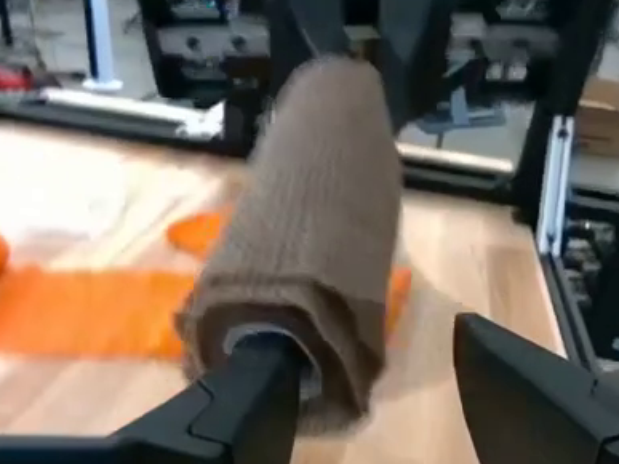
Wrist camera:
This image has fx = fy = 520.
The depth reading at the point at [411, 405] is 317 mm.
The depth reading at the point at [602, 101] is 3526 mm.
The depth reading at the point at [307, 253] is 105 mm.
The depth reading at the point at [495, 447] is 83 mm.
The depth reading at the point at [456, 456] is 285 mm.
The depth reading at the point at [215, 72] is 246 mm.
